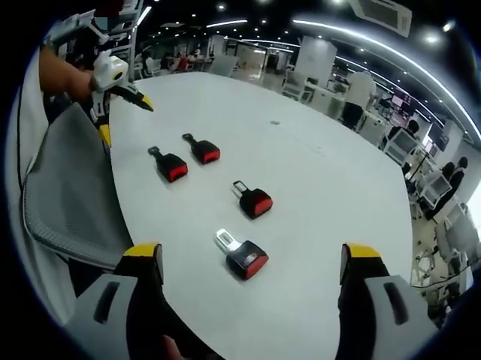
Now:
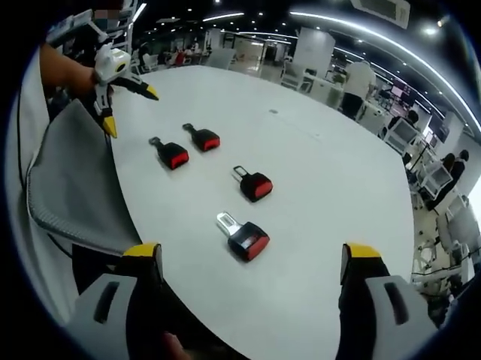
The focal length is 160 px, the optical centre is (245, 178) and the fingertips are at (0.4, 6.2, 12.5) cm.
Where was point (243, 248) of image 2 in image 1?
[241, 267]
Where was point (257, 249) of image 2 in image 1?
[255, 268]
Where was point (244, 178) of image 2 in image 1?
[244, 194]
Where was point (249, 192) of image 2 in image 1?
[248, 209]
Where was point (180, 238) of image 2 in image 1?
[180, 252]
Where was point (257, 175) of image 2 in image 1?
[257, 192]
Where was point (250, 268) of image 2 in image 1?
[248, 286]
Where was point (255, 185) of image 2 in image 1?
[255, 202]
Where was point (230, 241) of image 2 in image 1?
[228, 260]
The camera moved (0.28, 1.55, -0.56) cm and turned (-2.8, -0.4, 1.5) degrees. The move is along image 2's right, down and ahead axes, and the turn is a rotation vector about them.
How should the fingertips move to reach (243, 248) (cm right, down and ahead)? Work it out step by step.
In image 1: (241, 267)
Lens distortion: too large to triangulate
Estimated depth ≈ 21.0 cm
Right of the camera ≈ -0.3 cm
Down from the camera ≈ 9.9 cm
From the fingertips = (right, down, depth) - fingertips = (-0.3, 9.9, 21.0) - (0.4, 6.2, 12.5) = (-0.7, 3.7, 8.5) cm
Between the fingers? no
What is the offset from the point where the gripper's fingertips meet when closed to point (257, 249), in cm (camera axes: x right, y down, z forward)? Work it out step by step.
In image 1: (255, 268)
Lens distortion: too large to triangulate
Estimated depth ≈ 21.8 cm
Right of the camera ≈ 1.7 cm
Down from the camera ≈ 10.4 cm
From the fingertips = (right, down, depth) - fingertips = (1.7, 10.4, 21.8) - (0.4, 6.2, 12.5) = (1.3, 4.2, 9.3) cm
Between the fingers? no
